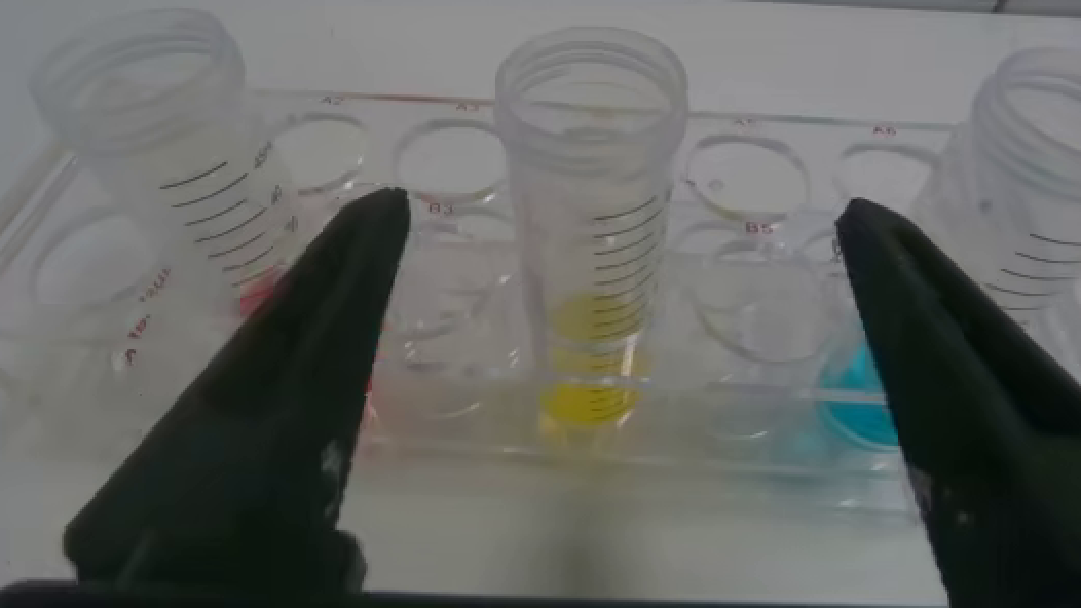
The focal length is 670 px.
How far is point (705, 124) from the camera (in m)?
0.28
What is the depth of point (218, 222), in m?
0.12
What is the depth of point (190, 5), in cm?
34.4
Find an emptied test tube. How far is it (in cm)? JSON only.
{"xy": [138, 87], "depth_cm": 10.8}
